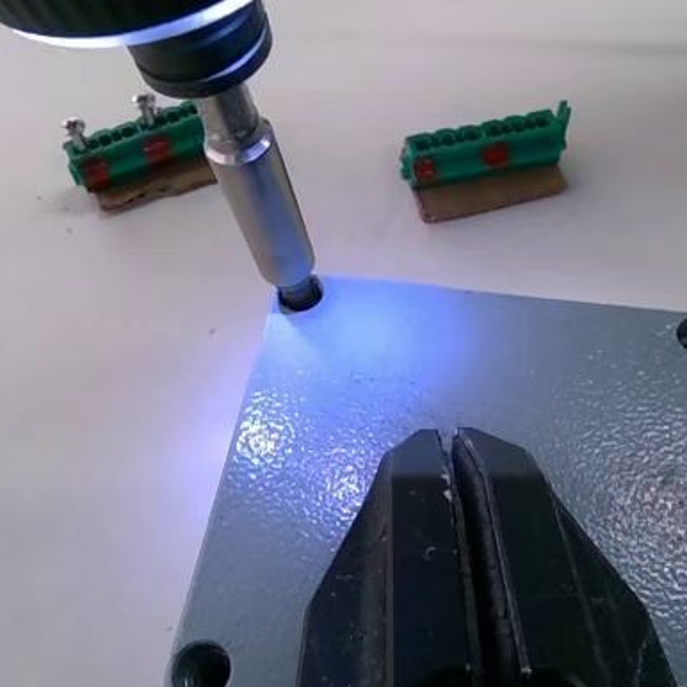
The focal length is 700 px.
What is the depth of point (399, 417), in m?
0.108
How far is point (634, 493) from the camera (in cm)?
9.8
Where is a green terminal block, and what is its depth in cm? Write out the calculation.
Pixel: (444, 157)
Endpoints: (402, 167), (566, 131)
Span in the image = sqrt((566 - 402)^2 + (167 - 131)^2) = 168 px
Real span: about 4.3 cm
Depth = focal length * real span / span in the image = 700 * 4.3 / 168 = 17.9 cm
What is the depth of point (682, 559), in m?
0.090
